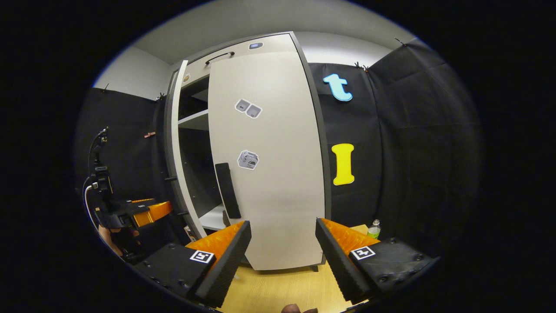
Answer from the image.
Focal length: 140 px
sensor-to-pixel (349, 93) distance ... 0.825 m
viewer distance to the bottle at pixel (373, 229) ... 0.454 m
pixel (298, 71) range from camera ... 0.297 m
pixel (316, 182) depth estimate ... 0.324 m
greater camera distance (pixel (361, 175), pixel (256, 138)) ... Pixel (361, 175)
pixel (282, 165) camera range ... 0.327 m
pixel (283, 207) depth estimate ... 0.340 m
